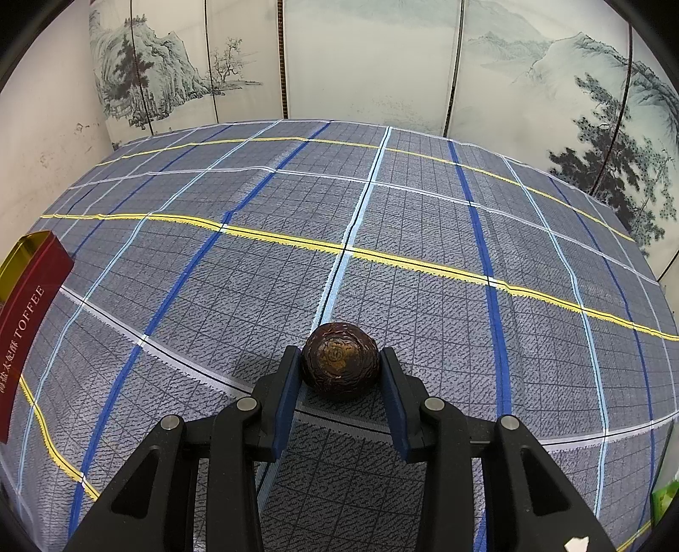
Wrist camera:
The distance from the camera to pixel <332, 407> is 11.2 centimeters.
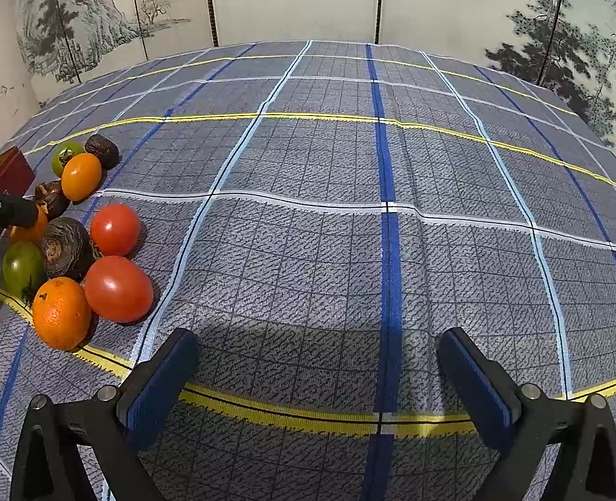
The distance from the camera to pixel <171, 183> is 17.9 centimeters.
